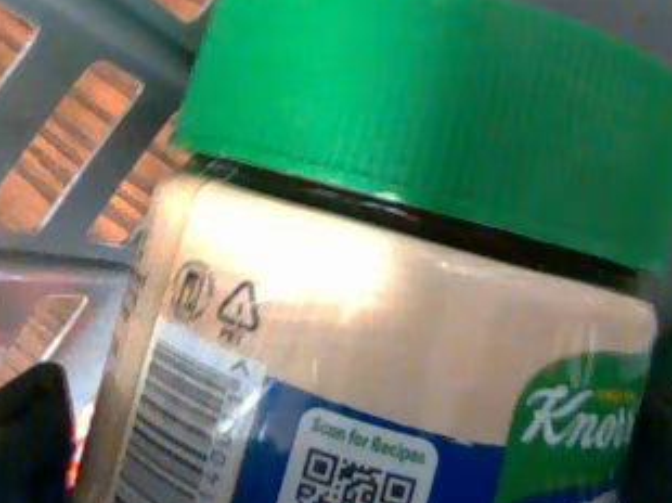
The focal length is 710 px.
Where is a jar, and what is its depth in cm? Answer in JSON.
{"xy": [373, 384], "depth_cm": 6.5}
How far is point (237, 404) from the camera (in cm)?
6.7
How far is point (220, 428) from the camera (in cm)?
6.7
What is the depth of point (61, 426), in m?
0.093
